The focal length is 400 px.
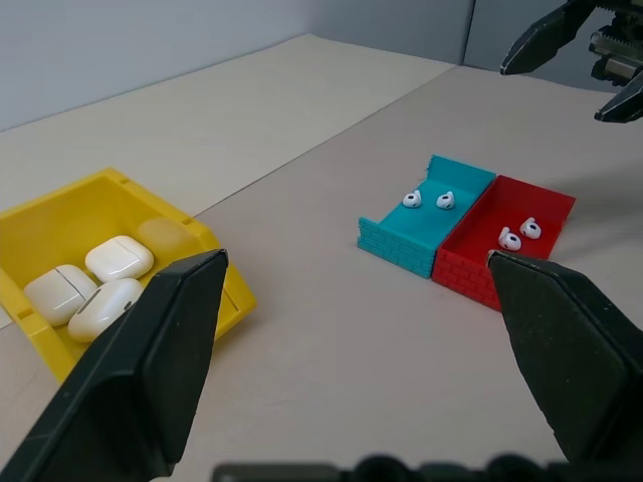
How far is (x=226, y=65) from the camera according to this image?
30.12 inches

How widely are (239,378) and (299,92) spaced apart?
0.508 m

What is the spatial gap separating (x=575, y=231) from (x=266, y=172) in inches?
12.39

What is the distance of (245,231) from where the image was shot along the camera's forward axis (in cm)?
37.0

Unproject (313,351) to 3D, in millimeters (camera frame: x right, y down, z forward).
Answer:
(-5, 74, 268)

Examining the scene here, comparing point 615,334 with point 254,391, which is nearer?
point 615,334

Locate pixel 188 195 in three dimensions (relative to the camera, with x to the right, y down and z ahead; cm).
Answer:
(-13.9, -5.0, 41.4)

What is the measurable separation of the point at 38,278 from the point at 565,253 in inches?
16.46

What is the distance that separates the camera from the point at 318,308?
29.7 cm

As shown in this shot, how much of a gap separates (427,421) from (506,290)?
0.539 ft

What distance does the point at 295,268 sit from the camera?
1.084 feet

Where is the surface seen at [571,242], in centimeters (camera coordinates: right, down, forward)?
(21.9, 0.0, 34.5)

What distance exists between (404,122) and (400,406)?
16.51 inches

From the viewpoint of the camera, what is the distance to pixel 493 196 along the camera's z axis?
1.281ft

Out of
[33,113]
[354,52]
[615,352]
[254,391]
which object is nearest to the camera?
[615,352]

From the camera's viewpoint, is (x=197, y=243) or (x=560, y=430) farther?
(x=197, y=243)

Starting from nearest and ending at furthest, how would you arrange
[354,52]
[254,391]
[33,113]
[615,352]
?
[615,352], [254,391], [33,113], [354,52]

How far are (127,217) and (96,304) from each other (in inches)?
3.14

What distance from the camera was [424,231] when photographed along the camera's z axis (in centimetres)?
36.9

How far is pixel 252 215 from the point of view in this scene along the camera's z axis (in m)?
0.390

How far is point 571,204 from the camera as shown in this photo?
356 millimetres

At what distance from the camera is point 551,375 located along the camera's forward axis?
7.7cm

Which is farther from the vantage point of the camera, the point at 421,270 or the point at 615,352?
the point at 421,270
